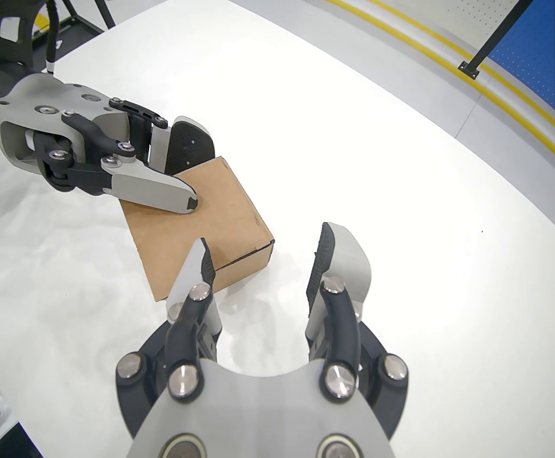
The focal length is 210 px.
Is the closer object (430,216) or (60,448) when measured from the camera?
(60,448)

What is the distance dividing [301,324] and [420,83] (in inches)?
66.93

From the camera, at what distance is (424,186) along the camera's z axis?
260 millimetres

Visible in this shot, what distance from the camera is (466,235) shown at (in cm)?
24.2

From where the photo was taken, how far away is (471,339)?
207mm

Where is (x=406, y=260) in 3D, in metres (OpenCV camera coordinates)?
(0.154, 0.029, 0.230)

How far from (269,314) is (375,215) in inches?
6.44

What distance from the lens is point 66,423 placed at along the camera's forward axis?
17.3 cm

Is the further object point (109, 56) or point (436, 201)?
point (109, 56)

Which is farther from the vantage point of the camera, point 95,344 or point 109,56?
point 109,56

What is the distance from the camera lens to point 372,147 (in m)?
0.274

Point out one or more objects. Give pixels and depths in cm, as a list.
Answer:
- carton (216, 207): 15.2 cm

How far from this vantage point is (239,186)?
0.522ft

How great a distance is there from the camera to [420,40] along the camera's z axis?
131.9 cm

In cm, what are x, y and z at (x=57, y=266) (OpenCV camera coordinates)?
(-21.5, 3.2, 21.2)

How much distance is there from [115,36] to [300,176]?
405 millimetres

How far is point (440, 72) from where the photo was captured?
1250 millimetres

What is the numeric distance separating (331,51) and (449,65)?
32.05 inches
